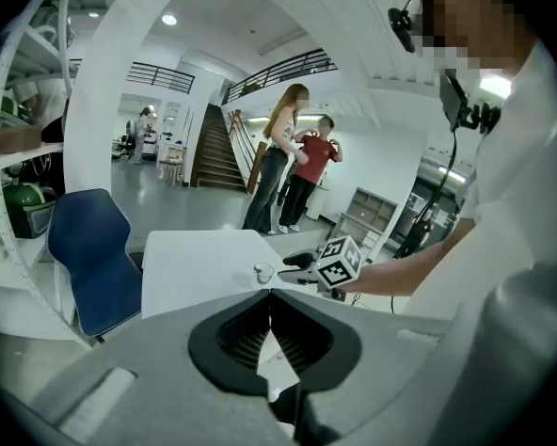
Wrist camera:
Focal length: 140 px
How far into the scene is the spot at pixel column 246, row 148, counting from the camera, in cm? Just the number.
370.6

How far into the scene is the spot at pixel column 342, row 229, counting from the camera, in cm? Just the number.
302.0

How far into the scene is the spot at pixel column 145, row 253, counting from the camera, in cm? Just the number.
45.6

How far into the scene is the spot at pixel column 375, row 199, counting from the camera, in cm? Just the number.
249.4

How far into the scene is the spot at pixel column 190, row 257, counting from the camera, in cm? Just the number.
55.4

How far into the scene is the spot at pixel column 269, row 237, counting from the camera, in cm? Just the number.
174.5

